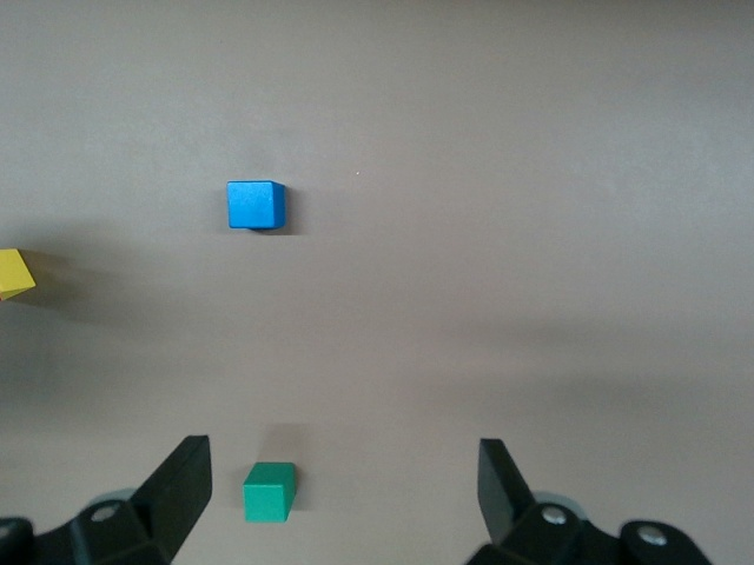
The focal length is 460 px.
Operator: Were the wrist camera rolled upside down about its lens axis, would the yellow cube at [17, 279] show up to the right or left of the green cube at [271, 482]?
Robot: right
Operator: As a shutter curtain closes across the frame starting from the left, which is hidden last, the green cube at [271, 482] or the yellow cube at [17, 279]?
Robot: the green cube
